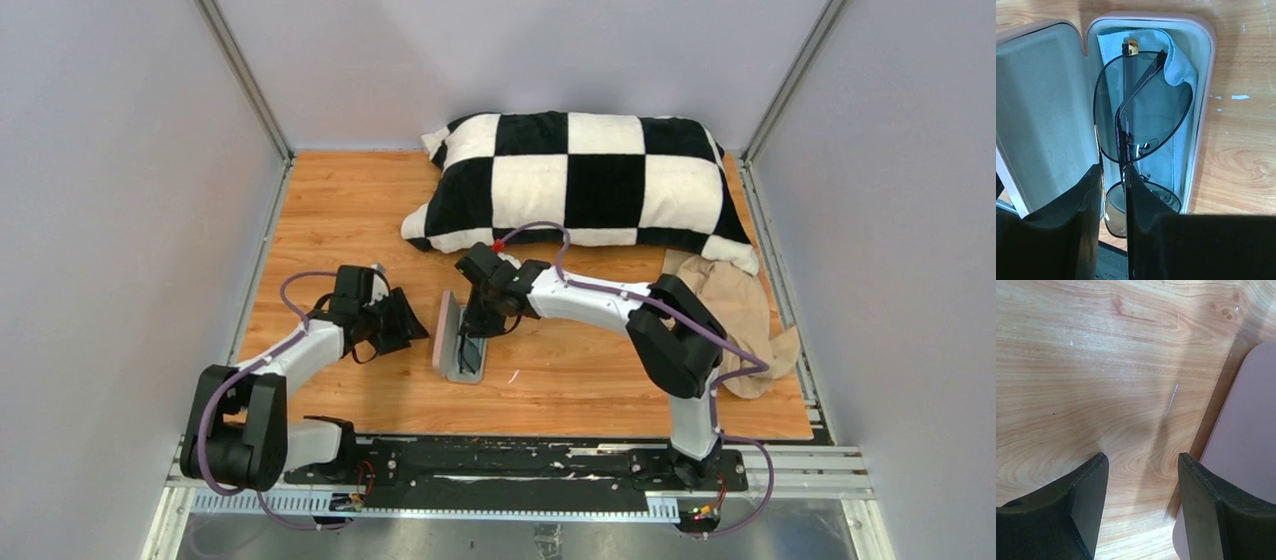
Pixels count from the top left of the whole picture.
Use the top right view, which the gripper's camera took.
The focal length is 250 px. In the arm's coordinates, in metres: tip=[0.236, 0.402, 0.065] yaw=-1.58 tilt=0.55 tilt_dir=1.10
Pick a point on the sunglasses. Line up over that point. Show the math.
Sunglasses: at (1154, 116)
Where the gripper would land: (1130, 152)
Gap right in the image: about 0.011 m
Gap up in the image: about 0.025 m
Image right, in the arm's axes = (cos(yaw), sin(yaw)) = (cos(-1.58), sin(-1.58)) = (-0.009, -1.000)
Image up, in the arm's axes = (-sin(yaw), cos(yaw)) = (1.000, -0.009)
Move = gap right * image right + gap up * image up = 0.011 * (-0.009, -1.000) + 0.025 * (1.000, -0.009) = (0.025, -0.011) m
Goal = tip + move = (0.236, 0.402) + (0.025, -0.011) = (0.261, 0.391) m
Length of the move = sqrt(0.025^2 + (-0.011)^2) = 0.027 m
Lined up to begin with (within 0.02 m)? 0.027 >= 0.02, so no
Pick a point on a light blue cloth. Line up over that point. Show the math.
Light blue cloth: at (1171, 65)
Where the gripper would land: (1130, 152)
Gap right in the image: about 0.018 m
Gap up in the image: about 0.059 m
Image right, in the arm's axes = (cos(yaw), sin(yaw)) = (cos(-1.58), sin(-1.58)) = (-0.009, -1.000)
Image up, in the arm's axes = (-sin(yaw), cos(yaw)) = (1.000, -0.009)
Move = gap right * image right + gap up * image up = 0.018 * (-0.009, -1.000) + 0.059 * (1.000, -0.009) = (0.059, -0.019) m
Goal = tip + move = (0.236, 0.402) + (0.059, -0.019) = (0.295, 0.383) m
Length of the move = sqrt(0.059^2 + (-0.019)^2) = 0.062 m
Lined up to begin with (within 0.02 m)? 0.062 >= 0.02, so no
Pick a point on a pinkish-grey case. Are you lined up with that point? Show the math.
Pinkish-grey case: at (1031, 99)
Where the gripper would land: (1130, 152)
Gap right in the image: about -0.045 m
Gap up in the image: about 0.041 m
Image right, in the arm's axes = (cos(yaw), sin(yaw)) = (cos(-1.58), sin(-1.58)) = (-0.009, -1.000)
Image up, in the arm's axes = (-sin(yaw), cos(yaw)) = (1.000, -0.009)
Move = gap right * image right + gap up * image up = -0.045 * (-0.009, -1.000) + 0.041 * (1.000, -0.009) = (0.041, 0.045) m
Goal = tip + move = (0.236, 0.402) + (0.041, 0.045) = (0.277, 0.447) m
Length of the move = sqrt(0.041^2 + 0.045^2) = 0.061 m
Lined up (within 0.02 m)? 0.061 >= 0.02, so no
